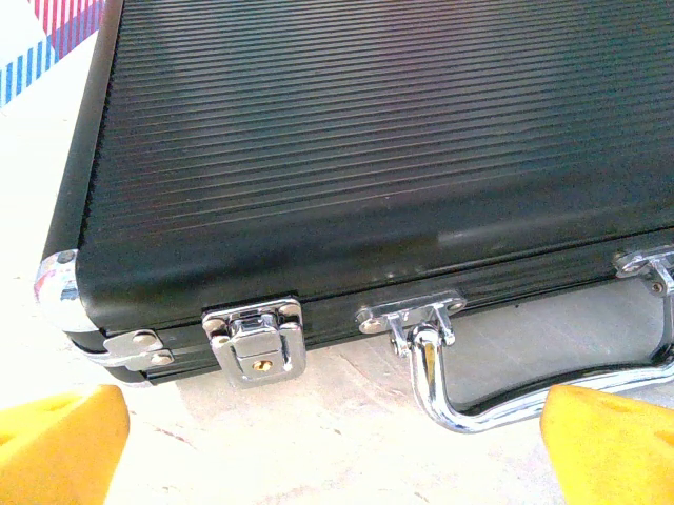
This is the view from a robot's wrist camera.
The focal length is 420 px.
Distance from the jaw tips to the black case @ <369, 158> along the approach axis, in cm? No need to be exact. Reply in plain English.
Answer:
The forward distance from the fingertips along the gripper's axis to the black case @ <369, 158> is 6 centimetres.
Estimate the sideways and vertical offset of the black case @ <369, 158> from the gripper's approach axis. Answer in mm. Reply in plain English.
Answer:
In the gripper frame, pointing the fingers straight at the black case @ <369, 158> calls for a shift of 11 millimetres right and 44 millimetres up.
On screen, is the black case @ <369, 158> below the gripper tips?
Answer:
No.
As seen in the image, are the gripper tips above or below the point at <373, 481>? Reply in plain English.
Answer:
In the image, the gripper tips are above the point at <373, 481>.
